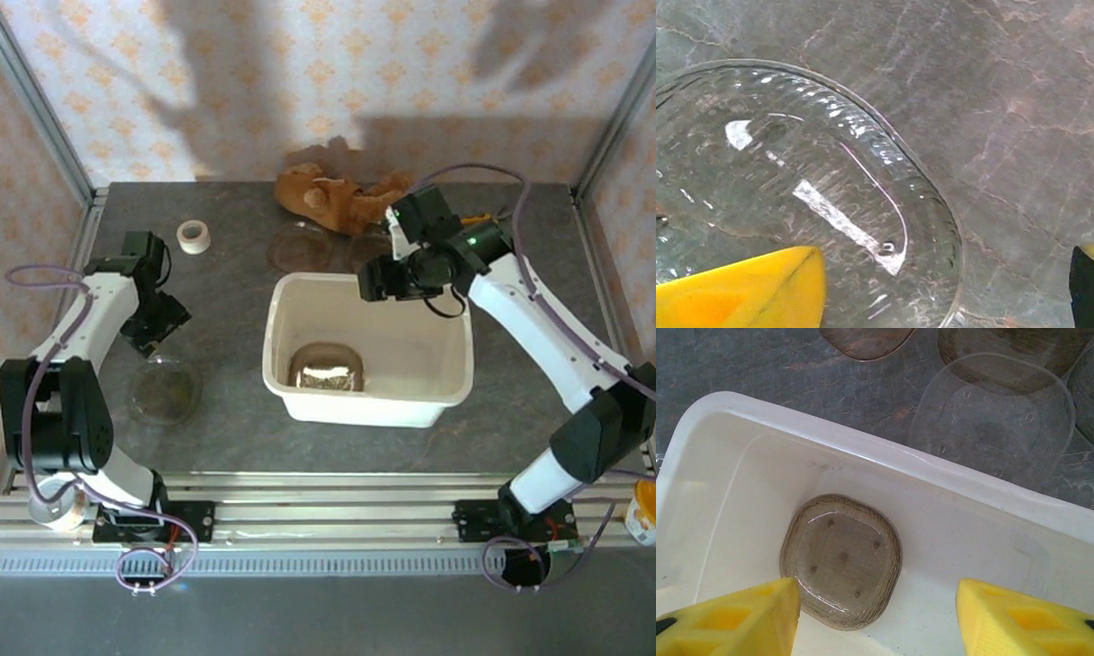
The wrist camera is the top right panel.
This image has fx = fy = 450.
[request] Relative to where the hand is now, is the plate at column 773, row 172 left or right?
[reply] Going by the photo, left.
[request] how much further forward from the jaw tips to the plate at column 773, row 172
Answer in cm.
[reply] Roughly 7.5 centimetres.
